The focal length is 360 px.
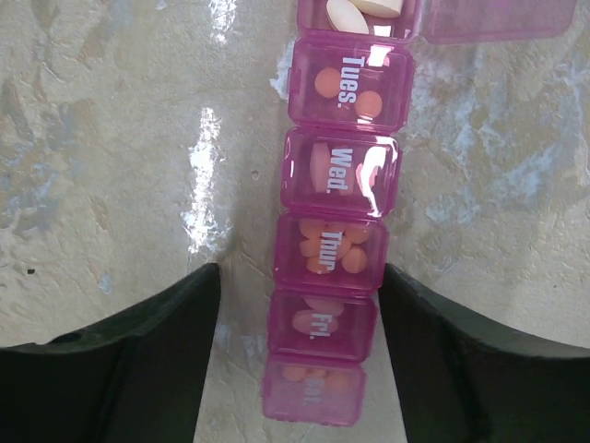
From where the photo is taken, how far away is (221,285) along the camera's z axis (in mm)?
156

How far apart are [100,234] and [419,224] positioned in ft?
0.439

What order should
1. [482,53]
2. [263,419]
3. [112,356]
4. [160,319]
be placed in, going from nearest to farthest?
[112,356]
[160,319]
[482,53]
[263,419]

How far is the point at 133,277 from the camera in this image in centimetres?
15.6

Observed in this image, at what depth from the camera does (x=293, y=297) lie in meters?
0.133

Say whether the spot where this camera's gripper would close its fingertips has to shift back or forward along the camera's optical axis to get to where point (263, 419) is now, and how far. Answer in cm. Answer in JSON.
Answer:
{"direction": "forward", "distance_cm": 2.1}

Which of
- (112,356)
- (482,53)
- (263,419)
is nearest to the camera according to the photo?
(112,356)

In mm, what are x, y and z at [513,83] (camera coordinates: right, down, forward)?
(81, -55, 137)

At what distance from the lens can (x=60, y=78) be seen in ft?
0.456

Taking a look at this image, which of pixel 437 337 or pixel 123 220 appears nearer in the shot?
pixel 437 337

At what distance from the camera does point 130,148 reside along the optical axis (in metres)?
0.144

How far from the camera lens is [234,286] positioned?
0.512ft

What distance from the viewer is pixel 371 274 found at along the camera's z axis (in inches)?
5.12

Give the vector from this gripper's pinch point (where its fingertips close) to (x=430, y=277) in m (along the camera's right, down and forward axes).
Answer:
(0.056, 0.003, 0.004)

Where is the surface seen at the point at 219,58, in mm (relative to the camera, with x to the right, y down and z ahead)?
(-31, -64, 137)

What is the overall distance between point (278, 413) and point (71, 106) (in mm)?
146

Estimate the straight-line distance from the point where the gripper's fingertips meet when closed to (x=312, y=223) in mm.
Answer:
30

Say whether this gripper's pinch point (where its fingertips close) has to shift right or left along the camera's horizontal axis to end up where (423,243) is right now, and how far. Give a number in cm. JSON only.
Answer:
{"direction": "right", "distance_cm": 5.2}

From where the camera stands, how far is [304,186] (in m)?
0.125

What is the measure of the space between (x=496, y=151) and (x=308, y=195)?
7.9cm

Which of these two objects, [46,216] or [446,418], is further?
[46,216]

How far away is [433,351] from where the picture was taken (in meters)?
0.090

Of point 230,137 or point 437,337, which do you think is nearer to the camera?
point 437,337

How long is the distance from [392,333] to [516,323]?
2.70 inches

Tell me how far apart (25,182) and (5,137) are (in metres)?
0.019

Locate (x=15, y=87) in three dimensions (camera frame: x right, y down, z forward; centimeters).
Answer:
(-11.2, -5.5, 14.0)
